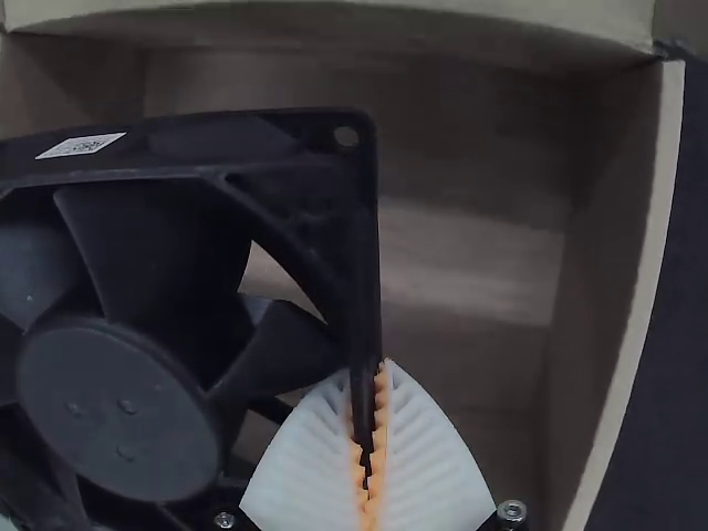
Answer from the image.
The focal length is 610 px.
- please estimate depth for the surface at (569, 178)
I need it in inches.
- Roughly 7.8 in from the viewpoint.
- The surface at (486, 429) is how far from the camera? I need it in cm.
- Around 21.0 cm.
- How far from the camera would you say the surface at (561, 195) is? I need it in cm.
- About 20.0 cm.
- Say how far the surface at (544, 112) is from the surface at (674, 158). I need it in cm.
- approx 9.3 cm
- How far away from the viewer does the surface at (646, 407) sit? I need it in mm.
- The surface at (646, 407) sits about 213 mm away.
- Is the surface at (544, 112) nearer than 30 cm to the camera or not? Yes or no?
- yes
